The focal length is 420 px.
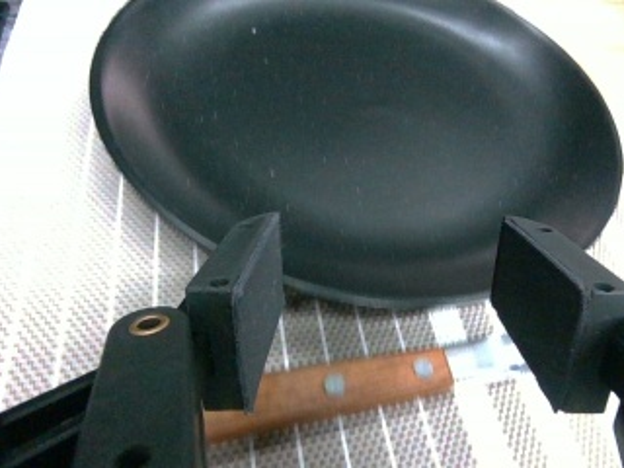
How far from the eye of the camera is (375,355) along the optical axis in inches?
4.91

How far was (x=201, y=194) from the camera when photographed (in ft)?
0.486

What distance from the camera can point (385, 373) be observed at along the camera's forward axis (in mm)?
121

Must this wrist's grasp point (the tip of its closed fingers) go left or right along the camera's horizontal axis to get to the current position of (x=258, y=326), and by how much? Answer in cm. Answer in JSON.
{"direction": "left", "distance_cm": 3.1}

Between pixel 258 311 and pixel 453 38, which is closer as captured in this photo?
pixel 258 311

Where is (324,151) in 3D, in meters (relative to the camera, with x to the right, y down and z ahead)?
(0.006, -0.034, 0.174)

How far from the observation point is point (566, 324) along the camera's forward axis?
0.239ft

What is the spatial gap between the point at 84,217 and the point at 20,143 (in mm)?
45

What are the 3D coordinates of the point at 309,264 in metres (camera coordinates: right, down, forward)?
(-0.001, 0.009, 0.132)

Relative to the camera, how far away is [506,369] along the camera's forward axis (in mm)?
132

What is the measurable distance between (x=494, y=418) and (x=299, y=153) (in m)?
0.118

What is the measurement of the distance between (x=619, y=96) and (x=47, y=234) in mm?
294

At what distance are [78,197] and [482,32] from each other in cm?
21.1

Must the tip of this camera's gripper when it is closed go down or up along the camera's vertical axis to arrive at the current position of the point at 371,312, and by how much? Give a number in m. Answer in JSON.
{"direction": "down", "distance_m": 0.020}

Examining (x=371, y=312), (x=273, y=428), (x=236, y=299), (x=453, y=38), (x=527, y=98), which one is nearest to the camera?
(x=236, y=299)

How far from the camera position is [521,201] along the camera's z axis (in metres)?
0.165

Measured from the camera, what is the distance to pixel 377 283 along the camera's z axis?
0.126m

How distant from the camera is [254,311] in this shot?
82mm

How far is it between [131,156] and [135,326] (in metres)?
0.085

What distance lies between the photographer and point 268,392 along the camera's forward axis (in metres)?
0.115

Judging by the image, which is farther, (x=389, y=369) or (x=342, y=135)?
(x=342, y=135)

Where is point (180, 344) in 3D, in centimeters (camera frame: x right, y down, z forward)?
(-2.0, 1.7, 6.6)

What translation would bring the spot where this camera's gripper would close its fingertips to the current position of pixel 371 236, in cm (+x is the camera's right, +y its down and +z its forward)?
(0.1, -0.5, 4.0)

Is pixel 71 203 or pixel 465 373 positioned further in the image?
pixel 71 203

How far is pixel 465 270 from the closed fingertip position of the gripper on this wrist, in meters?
0.038

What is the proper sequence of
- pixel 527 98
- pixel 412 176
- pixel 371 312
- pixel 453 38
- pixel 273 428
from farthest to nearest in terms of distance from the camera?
1. pixel 453 38
2. pixel 527 98
3. pixel 412 176
4. pixel 371 312
5. pixel 273 428
